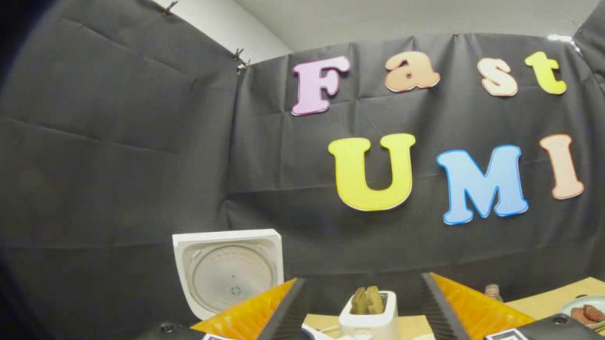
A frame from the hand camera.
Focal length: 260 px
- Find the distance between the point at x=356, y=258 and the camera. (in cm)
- Maybe 88.3 centimeters.
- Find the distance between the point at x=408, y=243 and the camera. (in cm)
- Maybe 81.8 centimeters.
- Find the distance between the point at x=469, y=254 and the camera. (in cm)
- Maybe 71.3 centimeters.
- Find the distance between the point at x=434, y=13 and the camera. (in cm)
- Maybe 187.5 centimeters.
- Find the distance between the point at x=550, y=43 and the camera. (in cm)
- Maybe 65.0 centimeters.
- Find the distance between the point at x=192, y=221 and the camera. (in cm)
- Maybe 102.6 centimeters.
